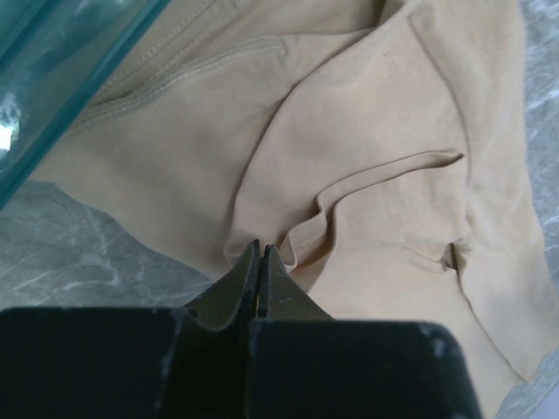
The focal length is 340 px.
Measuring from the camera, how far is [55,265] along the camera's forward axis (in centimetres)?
15.6

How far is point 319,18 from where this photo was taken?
165 mm

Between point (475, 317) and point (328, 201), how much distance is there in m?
0.268

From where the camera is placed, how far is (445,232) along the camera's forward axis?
0.763 feet

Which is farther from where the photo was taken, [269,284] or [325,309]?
[325,309]

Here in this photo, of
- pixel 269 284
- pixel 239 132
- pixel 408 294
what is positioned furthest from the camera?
pixel 408 294

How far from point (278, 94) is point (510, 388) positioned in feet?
1.898

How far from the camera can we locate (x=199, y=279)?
19.4cm

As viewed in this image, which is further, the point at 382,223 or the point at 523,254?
the point at 523,254

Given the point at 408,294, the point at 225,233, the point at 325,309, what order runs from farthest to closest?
the point at 408,294 → the point at 325,309 → the point at 225,233

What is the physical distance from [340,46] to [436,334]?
0.522 feet

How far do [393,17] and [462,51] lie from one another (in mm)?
48

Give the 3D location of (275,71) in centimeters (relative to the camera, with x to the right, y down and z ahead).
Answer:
(-0.1, -6.2, 15.0)

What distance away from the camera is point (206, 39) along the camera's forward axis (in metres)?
0.146

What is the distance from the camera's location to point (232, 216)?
180mm

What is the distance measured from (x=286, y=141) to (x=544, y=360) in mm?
640

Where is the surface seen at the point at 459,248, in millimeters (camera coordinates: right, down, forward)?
(149, 30, 279)

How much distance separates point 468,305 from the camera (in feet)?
1.112

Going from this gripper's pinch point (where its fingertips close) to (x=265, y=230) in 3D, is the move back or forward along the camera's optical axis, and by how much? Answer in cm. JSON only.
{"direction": "forward", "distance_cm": 4.3}

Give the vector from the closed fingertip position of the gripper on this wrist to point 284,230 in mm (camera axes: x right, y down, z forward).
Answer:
(9, -7, 48)

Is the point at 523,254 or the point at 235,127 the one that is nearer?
the point at 235,127

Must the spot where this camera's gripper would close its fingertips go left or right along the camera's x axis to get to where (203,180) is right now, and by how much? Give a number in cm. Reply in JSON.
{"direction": "left", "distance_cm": 2.9}

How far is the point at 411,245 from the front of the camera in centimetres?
24.6

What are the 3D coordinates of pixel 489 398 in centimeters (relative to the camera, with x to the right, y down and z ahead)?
(30.0, 26.5, 48.0)

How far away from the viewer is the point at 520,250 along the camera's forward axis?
0.338 metres

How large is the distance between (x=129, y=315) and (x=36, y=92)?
0.056 meters

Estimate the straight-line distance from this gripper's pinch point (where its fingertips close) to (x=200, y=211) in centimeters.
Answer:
4.2
